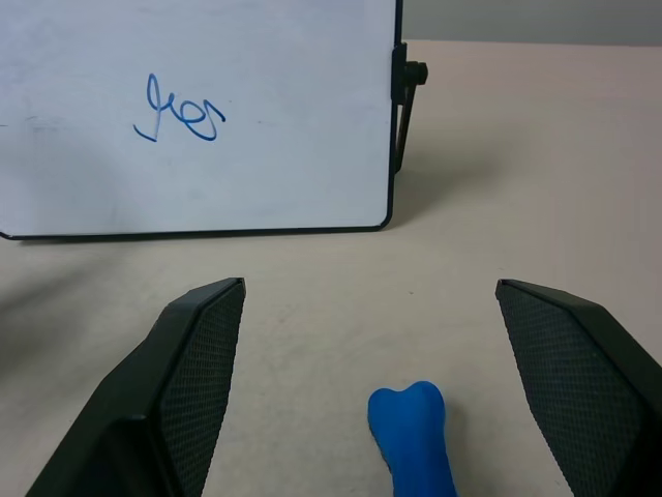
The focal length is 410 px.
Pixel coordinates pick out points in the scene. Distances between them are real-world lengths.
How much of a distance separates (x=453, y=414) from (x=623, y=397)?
14.1cm

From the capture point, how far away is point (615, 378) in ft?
0.20

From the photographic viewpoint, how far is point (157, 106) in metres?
0.25

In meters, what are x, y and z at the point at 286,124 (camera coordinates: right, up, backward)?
(-0.025, 0.078, -0.259)

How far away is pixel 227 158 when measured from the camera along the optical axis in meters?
0.27

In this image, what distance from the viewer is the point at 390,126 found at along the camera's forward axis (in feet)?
0.86

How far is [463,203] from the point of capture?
31.5cm

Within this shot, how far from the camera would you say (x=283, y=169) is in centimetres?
26.9

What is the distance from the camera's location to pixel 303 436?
185 mm

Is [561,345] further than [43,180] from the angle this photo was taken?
No

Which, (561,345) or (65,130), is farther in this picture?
(65,130)

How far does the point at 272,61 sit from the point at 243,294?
18.8 cm

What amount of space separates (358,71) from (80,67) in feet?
0.55

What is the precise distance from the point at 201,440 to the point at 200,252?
22.2 cm

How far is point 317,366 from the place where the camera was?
0.21m

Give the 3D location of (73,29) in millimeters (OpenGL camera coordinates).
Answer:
(-145, 126, -232)

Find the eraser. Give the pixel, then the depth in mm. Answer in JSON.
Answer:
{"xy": [413, 434], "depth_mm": 167}
